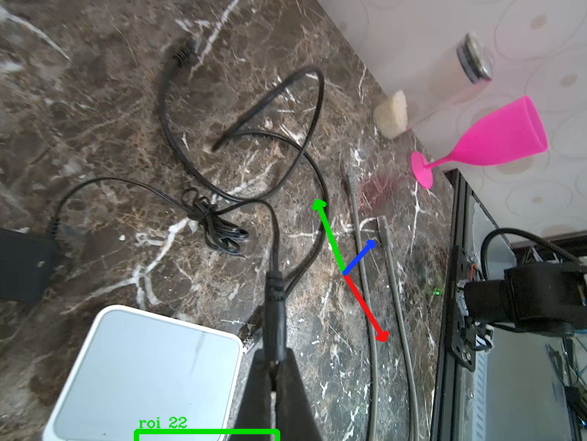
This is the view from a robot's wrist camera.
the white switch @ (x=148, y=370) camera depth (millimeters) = 153
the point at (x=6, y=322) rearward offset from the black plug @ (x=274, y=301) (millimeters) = 50
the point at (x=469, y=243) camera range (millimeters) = 548
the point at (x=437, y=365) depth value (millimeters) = 378
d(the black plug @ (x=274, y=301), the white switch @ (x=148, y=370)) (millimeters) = 131
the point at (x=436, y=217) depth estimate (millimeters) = 504
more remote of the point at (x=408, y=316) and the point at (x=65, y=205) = point at (x=408, y=316)
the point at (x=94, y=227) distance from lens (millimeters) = 170
